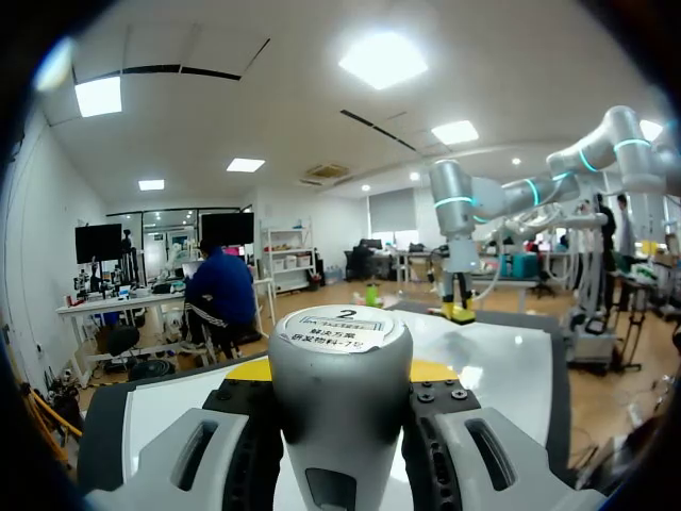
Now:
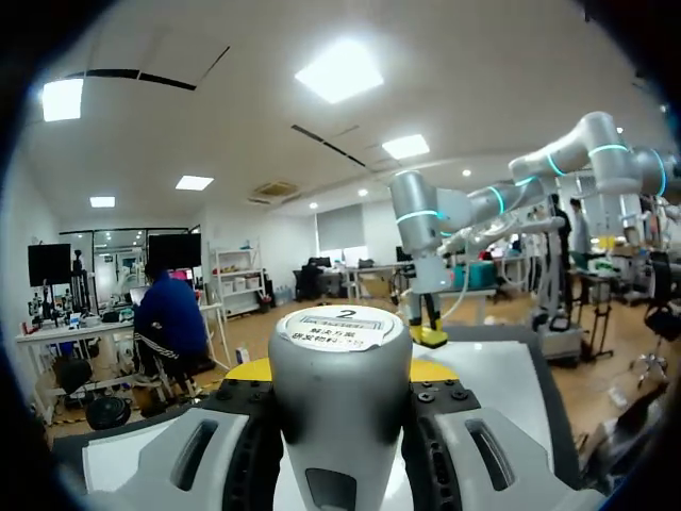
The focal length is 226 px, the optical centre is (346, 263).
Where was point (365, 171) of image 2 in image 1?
[416, 156]
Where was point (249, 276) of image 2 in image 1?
[300, 254]
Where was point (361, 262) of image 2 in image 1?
[412, 246]
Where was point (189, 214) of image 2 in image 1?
[241, 195]
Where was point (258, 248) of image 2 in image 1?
[309, 228]
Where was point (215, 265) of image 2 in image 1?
[267, 243]
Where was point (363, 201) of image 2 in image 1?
[415, 185]
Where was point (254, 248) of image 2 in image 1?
[306, 228]
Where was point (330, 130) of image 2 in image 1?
[378, 115]
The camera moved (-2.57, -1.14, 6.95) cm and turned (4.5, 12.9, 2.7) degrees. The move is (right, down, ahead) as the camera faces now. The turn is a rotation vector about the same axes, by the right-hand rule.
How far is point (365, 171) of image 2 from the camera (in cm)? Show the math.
Same point in image 1: (416, 156)
Lens distortion: too large to triangulate
Estimated depth: about 399.1 cm
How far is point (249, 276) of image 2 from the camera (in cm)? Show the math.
Same point in image 1: (300, 254)
Lens distortion: small
Without the rotation = (300, 254) rotated by (-4.5, -12.9, -2.7) degrees = (243, 275)
Disparity in x = 243 - 249 = -6 px, too small to triangulate
Estimated depth: about 480.4 cm
